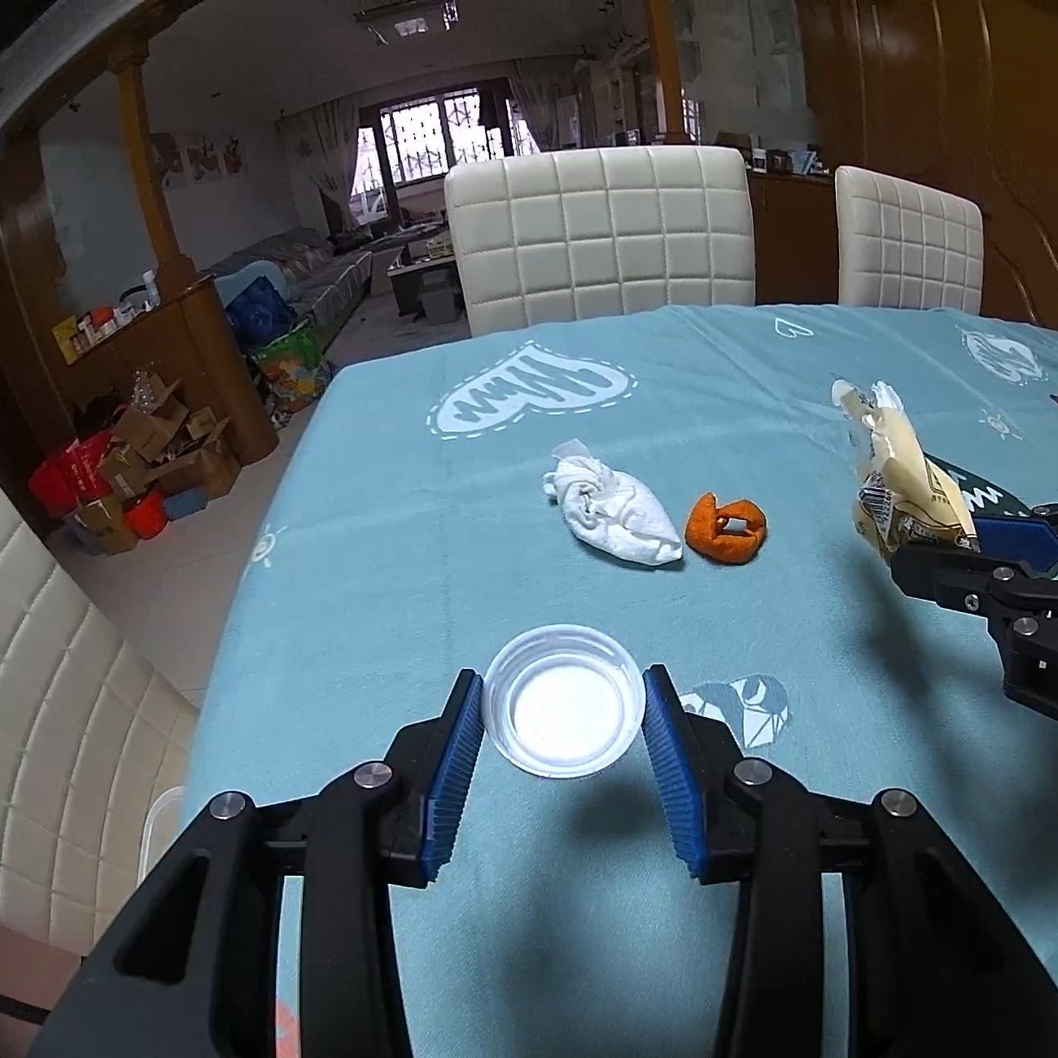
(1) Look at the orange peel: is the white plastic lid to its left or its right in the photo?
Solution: Left
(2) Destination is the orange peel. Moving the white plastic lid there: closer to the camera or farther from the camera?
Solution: Farther
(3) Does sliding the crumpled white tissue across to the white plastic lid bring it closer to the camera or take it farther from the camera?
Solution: Closer
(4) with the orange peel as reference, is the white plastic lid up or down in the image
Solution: Down
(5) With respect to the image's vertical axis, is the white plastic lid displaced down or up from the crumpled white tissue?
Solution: Down
